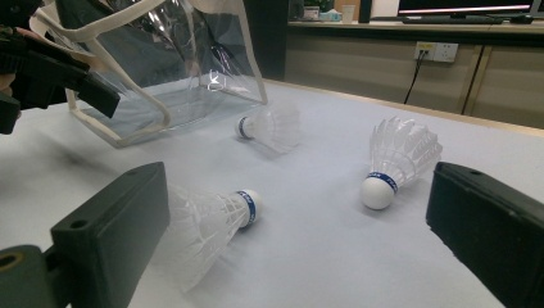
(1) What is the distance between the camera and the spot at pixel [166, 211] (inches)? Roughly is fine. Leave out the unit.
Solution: 3
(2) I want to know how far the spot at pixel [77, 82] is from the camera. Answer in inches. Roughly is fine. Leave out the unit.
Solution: 10
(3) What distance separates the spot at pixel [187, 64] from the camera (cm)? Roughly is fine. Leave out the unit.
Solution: 39
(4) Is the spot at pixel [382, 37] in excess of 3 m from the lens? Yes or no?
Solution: no
